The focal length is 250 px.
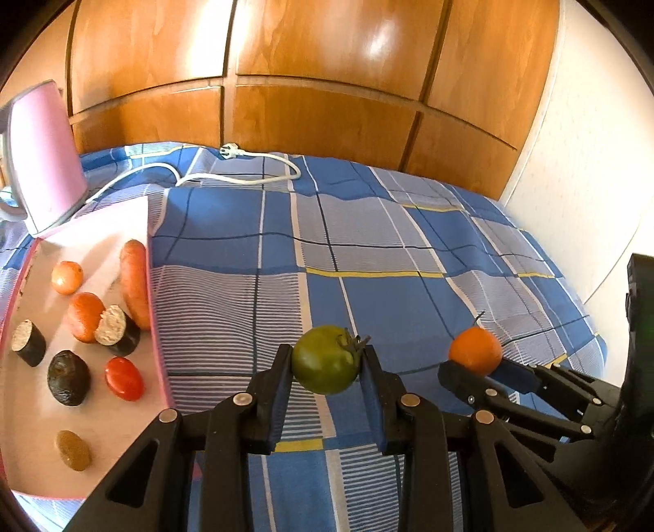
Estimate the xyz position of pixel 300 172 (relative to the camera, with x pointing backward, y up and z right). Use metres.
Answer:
(-0.380, 0.182, -0.041)

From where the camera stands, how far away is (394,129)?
43.7 cm

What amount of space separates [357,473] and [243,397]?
0.327ft

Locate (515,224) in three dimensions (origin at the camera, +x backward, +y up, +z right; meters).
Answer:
(-0.468, 0.145, 0.460)

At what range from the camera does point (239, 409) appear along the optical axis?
2.77 inches

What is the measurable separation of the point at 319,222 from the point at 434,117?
0.40 meters

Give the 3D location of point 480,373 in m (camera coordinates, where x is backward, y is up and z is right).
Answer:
(-0.136, -0.058, 0.102)

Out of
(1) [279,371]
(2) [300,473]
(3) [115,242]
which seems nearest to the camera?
(1) [279,371]

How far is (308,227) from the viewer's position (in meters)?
0.29

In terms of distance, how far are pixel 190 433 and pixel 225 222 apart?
0.810 ft

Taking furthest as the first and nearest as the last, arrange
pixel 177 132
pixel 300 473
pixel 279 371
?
pixel 177 132 > pixel 300 473 > pixel 279 371

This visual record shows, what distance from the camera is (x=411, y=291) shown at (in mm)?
245

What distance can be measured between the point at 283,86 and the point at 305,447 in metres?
0.51

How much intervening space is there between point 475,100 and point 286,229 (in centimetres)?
54.0

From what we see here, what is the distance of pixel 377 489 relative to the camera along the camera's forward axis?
113 mm

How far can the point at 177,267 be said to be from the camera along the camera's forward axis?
8.24 inches

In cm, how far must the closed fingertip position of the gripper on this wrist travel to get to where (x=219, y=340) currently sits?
8.7

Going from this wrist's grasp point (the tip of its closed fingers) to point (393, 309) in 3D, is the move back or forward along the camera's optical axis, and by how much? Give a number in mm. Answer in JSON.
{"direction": "forward", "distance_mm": 92}

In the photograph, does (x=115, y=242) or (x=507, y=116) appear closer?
(x=115, y=242)

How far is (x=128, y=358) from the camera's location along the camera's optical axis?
0.449ft

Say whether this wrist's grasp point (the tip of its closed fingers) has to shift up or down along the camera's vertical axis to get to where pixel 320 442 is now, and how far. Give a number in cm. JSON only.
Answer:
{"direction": "down", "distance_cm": 6.2}

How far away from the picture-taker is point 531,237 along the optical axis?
0.45m

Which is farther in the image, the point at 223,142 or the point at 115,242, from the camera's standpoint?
the point at 223,142

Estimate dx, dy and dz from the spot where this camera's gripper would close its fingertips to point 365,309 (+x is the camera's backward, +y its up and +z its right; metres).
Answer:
(-0.088, 0.013, 0.035)

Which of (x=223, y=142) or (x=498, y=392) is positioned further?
(x=223, y=142)

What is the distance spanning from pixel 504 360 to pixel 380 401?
0.13 meters

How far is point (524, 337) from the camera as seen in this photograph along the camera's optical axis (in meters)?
0.22
